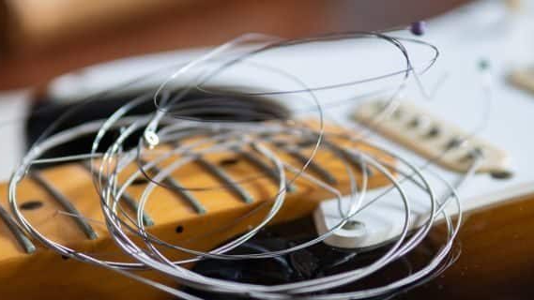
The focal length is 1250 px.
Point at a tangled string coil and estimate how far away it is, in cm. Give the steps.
Location: (256, 138)
Opposite edges: (23, 160), (474, 172)
Size in pixels = √((474 − 23)² + (172 − 160)²) = 451 px
True size ≈ 16.9 cm
Distance from the camera = focal length × true size ÷ size in pixels = 1250 × 16.9 ÷ 451 = 46.8 cm
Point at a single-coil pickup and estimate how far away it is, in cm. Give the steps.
Location: (432, 137)
Opposite edges: (358, 107), (507, 167)
Size in pixels = √((507 − 358)² + (167 − 107)²) = 161 px
True size ≈ 6.5 cm
Distance from the camera = focal length × true size ÷ size in pixels = 1250 × 6.5 ÷ 161 = 50.5 cm
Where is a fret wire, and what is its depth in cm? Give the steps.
Location: (221, 177)
Opposite edges: (173, 141), (253, 201)
Size in pixels = √((253 − 173)² + (201 − 141)²) = 100 px
True size ≈ 3.7 cm
Distance from the camera = focal length × true size ÷ size in pixels = 1250 × 3.7 ÷ 100 = 46.2 cm
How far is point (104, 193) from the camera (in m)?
0.446
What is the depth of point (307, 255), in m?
0.424
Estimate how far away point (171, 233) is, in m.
0.431
